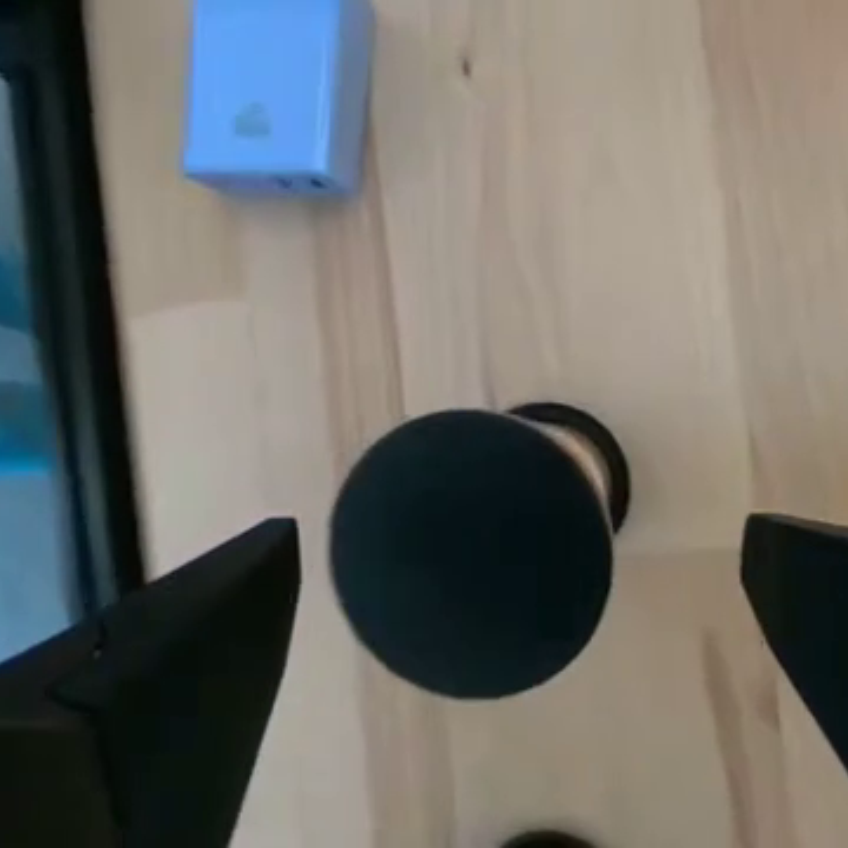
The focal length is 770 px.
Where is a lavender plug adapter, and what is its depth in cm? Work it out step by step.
Location: (274, 88)
Edges: (187, 97), (368, 97)
Size in pixels = 368 - 187 = 181 px
Physical size ≈ 5.0 cm
Distance = focal length * physical size / size in pixels = 770 * 5.0 / 181 = 21.3 cm
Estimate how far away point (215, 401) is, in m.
0.240
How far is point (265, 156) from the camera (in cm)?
20.5
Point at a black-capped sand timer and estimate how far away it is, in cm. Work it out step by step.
Location: (474, 547)
Edges: (480, 411), (480, 698)
Size in pixels = 698 - 411 = 287 px
Physical size ≈ 4.0 cm
Distance = focal length * physical size / size in pixels = 770 * 4.0 / 287 = 10.7 cm
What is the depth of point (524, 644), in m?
0.107
